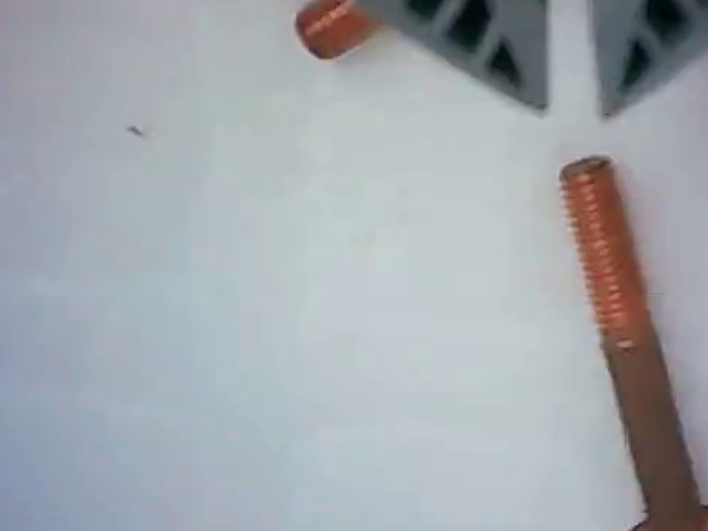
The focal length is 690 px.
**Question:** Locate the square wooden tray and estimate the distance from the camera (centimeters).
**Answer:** Not in view

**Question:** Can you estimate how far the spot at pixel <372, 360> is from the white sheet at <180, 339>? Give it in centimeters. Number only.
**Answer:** 6.4

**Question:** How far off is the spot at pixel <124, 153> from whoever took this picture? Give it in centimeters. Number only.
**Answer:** 24.1

